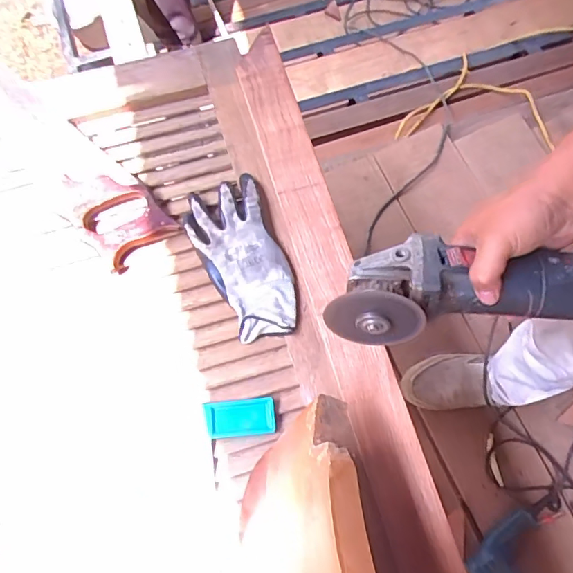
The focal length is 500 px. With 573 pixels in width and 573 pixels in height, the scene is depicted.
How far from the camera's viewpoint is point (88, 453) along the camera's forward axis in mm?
602

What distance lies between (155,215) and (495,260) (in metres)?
0.417

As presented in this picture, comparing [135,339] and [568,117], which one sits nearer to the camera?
[135,339]

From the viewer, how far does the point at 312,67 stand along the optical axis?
161.8 centimetres

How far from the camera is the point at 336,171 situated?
3.972 feet

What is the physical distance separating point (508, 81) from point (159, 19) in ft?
3.747

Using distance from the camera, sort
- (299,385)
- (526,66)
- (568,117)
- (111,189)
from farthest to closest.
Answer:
(526,66) > (568,117) > (111,189) > (299,385)

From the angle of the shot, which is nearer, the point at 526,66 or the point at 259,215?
the point at 259,215

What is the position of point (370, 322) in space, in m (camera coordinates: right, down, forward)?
(0.072, 0.031, 0.429)

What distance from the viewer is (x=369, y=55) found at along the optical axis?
1.628m

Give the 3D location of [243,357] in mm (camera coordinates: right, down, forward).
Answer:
(-52, 86, 606)

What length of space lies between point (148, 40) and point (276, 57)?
4.491 ft

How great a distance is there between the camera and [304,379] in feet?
1.922

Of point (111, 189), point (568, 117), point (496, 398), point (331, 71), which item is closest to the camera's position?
point (111, 189)

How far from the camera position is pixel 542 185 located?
0.396m

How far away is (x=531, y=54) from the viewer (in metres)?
1.436

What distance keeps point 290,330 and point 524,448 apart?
2.266 feet

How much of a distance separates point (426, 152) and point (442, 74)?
1.381 feet

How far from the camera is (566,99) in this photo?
1.261 m

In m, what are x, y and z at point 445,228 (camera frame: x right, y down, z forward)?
(0.384, -0.140, 1.209)

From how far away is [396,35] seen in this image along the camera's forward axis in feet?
5.402

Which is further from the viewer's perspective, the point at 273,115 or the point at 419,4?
the point at 419,4

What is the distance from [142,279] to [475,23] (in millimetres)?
1510
